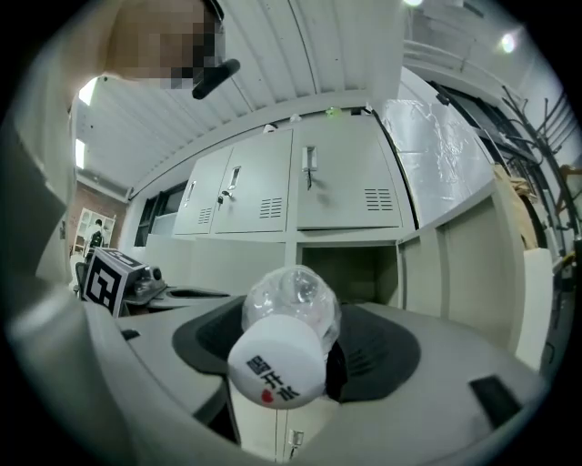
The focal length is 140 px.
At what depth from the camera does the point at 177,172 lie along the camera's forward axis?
1.754m

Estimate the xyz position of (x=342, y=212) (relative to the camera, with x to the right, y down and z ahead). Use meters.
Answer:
(0.119, -0.044, 0.311)

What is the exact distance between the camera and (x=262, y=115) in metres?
1.173

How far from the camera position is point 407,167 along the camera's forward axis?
291 millimetres

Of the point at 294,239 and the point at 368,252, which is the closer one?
the point at 294,239

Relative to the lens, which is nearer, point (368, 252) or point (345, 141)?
point (345, 141)

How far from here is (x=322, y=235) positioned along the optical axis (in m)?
0.325

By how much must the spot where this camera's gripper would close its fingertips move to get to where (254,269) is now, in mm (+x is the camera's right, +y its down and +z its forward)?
(-87, 43, 221)

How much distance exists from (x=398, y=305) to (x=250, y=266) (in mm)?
360

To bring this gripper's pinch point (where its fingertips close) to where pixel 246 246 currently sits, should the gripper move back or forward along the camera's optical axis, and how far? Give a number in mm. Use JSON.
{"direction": "forward", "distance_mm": 235}

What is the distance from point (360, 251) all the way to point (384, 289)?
23.9cm

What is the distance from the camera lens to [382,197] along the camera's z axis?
0.299m

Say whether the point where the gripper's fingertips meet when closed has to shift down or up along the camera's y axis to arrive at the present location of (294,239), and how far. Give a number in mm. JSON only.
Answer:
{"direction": "up", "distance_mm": 31}

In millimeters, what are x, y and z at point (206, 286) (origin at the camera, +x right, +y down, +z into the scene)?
(-220, 143, 309)

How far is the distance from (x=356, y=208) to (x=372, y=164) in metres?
0.150

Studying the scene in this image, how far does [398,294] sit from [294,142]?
54.7 cm

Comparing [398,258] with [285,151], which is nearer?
[398,258]

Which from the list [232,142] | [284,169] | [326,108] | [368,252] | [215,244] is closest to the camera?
[215,244]

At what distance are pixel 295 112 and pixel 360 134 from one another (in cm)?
109.8

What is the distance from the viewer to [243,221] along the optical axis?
16.08 inches

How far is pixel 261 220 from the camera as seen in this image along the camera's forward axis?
389 mm

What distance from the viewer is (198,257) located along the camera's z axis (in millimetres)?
327

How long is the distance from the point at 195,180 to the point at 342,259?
850 mm

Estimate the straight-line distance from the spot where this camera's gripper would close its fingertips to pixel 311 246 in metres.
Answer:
0.245

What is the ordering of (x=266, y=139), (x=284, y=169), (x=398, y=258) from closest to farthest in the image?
(x=398, y=258), (x=284, y=169), (x=266, y=139)

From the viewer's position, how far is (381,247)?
51.7cm

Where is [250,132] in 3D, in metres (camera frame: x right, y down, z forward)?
(-0.440, -1.055, 1.250)
